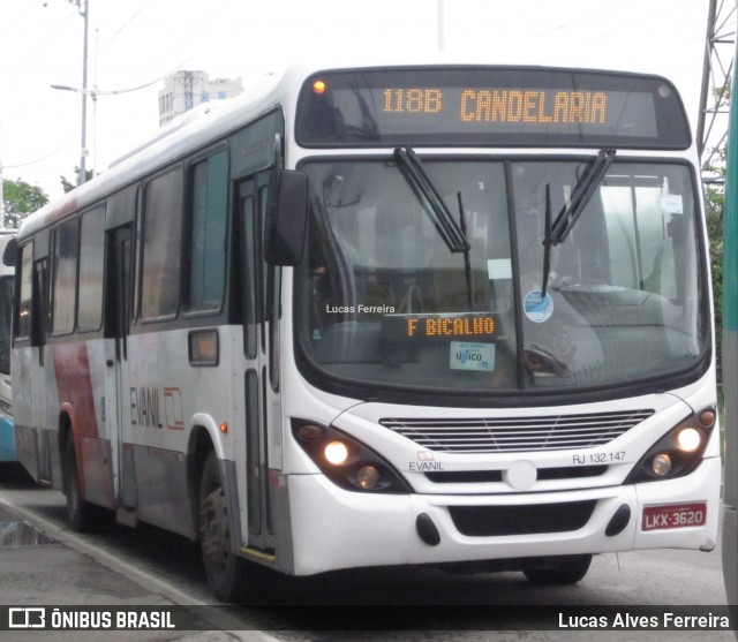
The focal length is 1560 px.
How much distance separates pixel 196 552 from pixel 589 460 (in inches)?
215

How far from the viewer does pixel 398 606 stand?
9305 millimetres

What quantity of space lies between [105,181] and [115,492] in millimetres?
2683

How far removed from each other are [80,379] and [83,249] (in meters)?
1.17

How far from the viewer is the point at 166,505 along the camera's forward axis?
1083 cm

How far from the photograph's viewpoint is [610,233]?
838 centimetres

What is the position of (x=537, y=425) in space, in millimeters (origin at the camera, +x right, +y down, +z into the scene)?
(874, 543, 8078)

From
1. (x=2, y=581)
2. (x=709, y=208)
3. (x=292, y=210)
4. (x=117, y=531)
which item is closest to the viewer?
(x=292, y=210)

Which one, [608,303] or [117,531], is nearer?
[608,303]

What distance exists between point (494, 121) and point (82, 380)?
21.4 feet

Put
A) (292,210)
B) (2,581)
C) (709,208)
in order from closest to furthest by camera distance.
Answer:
1. (292,210)
2. (2,581)
3. (709,208)

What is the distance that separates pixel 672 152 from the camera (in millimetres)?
8617

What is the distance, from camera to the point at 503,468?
7984mm

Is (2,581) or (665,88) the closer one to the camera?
(665,88)

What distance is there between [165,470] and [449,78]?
12.3 ft

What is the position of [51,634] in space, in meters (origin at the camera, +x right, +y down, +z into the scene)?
(-1.74, 1.71, 8.53)

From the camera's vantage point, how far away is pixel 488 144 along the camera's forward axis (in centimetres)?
838

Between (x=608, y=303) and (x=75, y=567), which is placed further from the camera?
(x=75, y=567)

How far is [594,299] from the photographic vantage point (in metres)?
8.30

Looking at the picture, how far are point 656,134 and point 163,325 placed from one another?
391 centimetres

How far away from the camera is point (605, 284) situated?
8.34 metres

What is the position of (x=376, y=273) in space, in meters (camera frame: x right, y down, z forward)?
(0.04, -0.25, 8.14)

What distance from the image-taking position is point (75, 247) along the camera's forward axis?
47.4 feet
